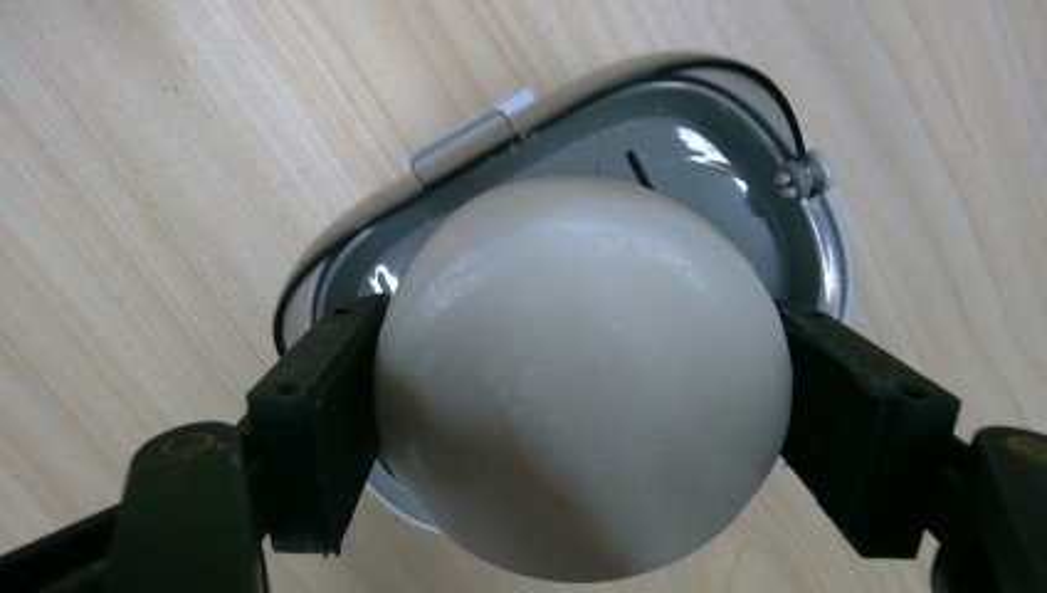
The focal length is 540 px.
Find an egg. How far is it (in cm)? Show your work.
Pixel: (583, 369)
Edge pixels: (376, 380), (788, 380)
Size in the image = 788 - 376 = 412 px
Real size ≈ 6.2 cm
Distance from the camera = focal length * real size / size in the image = 540 * 6.2 / 412 = 8.1 cm
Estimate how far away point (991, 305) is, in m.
0.17
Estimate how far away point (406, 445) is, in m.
0.08
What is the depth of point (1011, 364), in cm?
17.6
